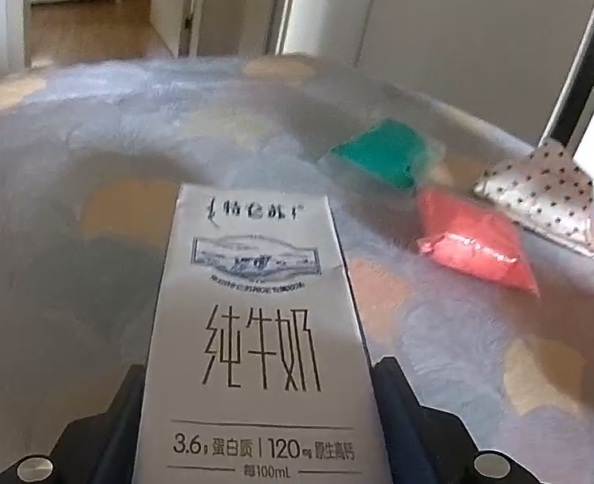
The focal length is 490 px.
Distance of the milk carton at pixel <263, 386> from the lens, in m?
0.102 m or so.
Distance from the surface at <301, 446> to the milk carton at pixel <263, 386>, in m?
Estimated: 0.017 m.
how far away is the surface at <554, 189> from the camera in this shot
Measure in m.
Roughly 0.262 m.
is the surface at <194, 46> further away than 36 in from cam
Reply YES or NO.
YES.
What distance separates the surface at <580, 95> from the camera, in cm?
The camera is 56.1 cm from the surface at <580, 95>.
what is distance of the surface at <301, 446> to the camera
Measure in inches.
I'd say 3.6 in.
